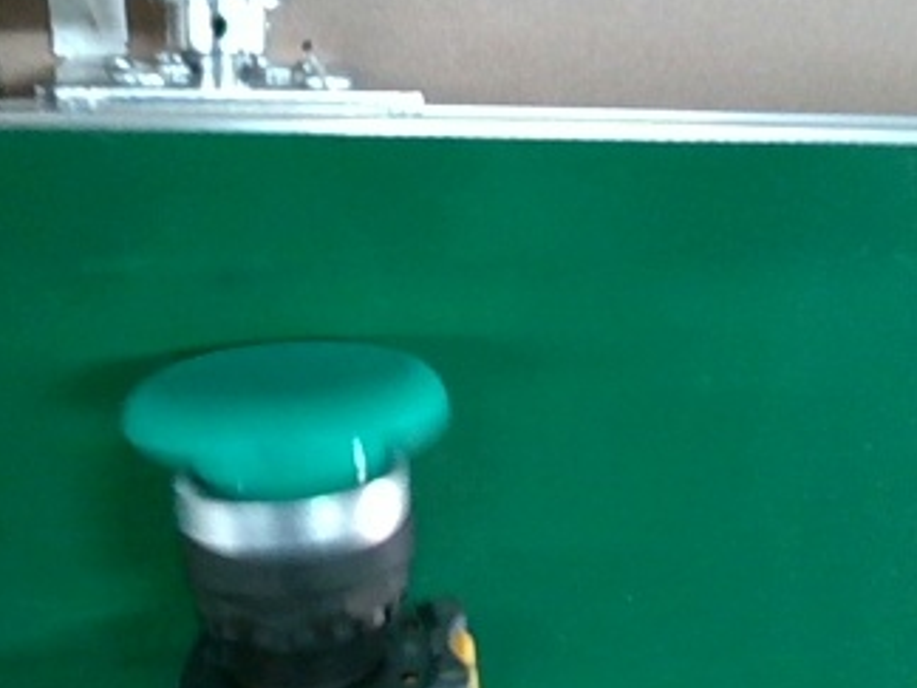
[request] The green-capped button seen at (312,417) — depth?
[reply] Somewhere near 5.2 in.
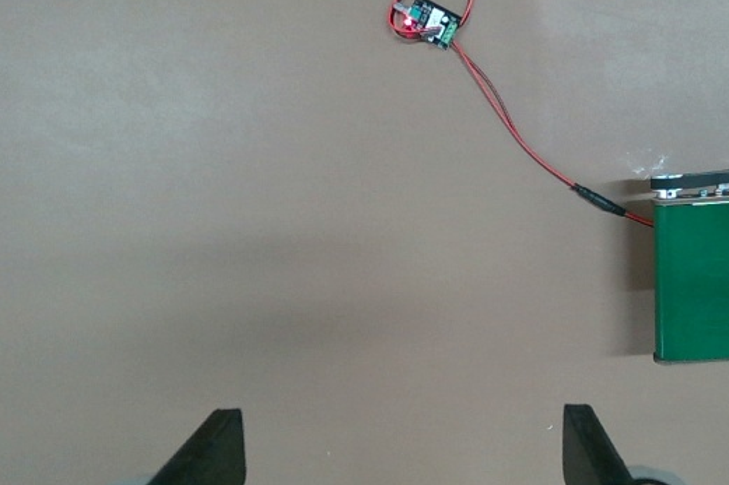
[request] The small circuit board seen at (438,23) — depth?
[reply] Somewhere near 20.8 in.
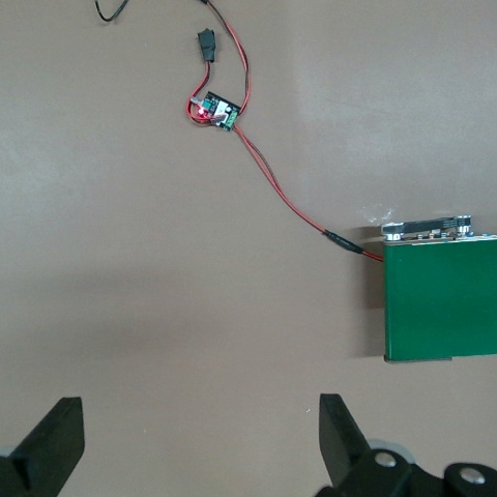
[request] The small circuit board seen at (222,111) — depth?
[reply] Somewhere near 20.8 in.
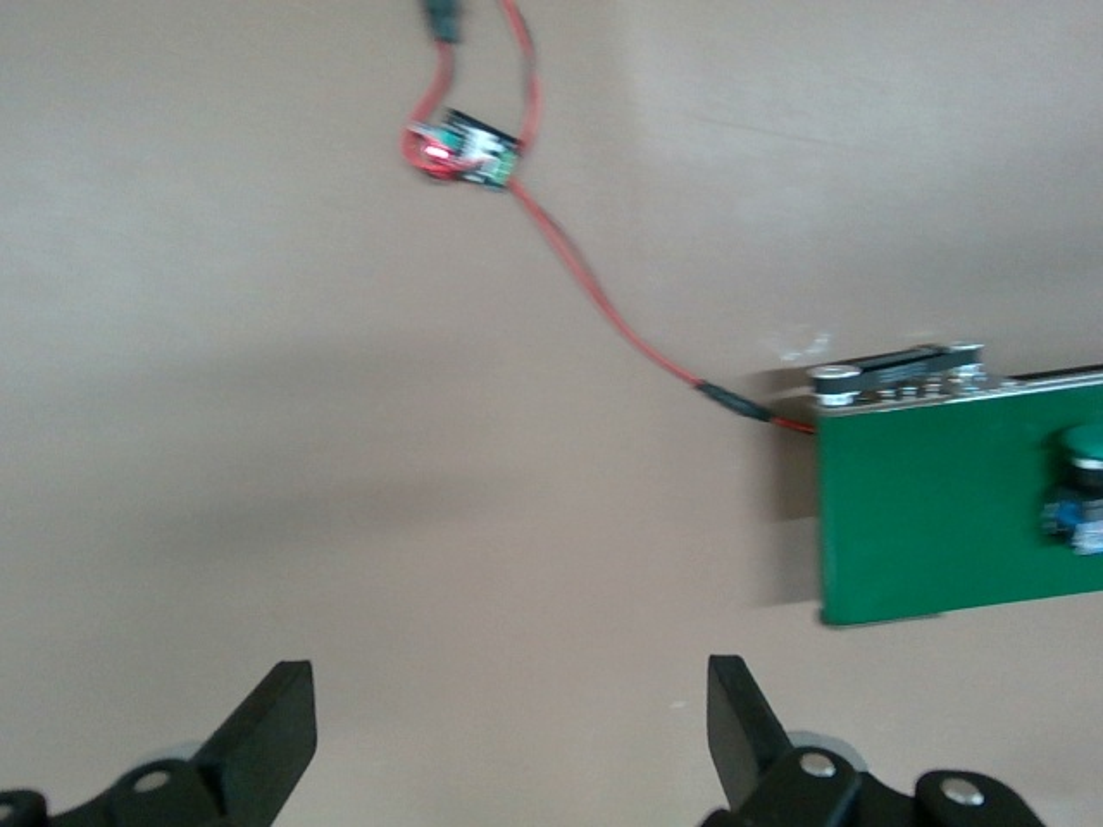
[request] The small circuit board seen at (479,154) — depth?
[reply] Somewhere near 16.7 in.
